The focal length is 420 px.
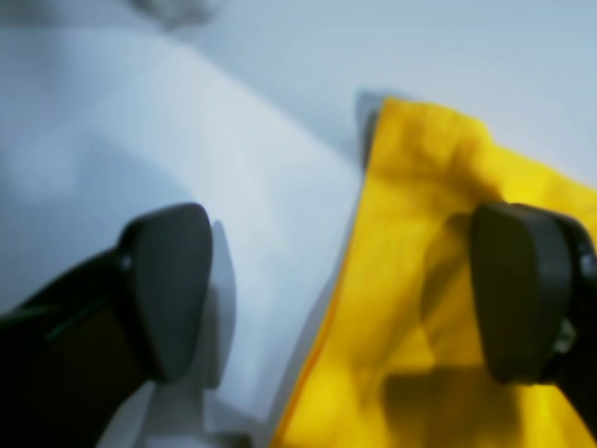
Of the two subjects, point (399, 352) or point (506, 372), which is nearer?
point (506, 372)

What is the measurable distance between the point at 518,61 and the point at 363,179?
0.197ft

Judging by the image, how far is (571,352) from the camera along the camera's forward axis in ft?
0.230

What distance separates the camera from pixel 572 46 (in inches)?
4.77

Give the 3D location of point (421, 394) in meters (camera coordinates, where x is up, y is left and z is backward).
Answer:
(-0.046, -0.033, -0.109)

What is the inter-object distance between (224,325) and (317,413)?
0.112ft

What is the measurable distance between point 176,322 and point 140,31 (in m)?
0.092

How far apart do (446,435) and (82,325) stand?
0.293 ft

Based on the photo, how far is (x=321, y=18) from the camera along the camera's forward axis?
0.422 ft

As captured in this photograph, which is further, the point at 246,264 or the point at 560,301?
the point at 246,264

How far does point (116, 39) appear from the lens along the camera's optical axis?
0.133m

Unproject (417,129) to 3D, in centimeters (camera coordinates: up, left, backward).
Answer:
(2.7, -3.4, -11.8)

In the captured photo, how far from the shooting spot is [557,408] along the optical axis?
0.336 feet

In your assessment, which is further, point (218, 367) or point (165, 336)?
point (218, 367)

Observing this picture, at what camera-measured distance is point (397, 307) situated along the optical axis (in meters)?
0.114

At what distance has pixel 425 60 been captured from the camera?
0.408 feet

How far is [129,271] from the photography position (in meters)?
0.075
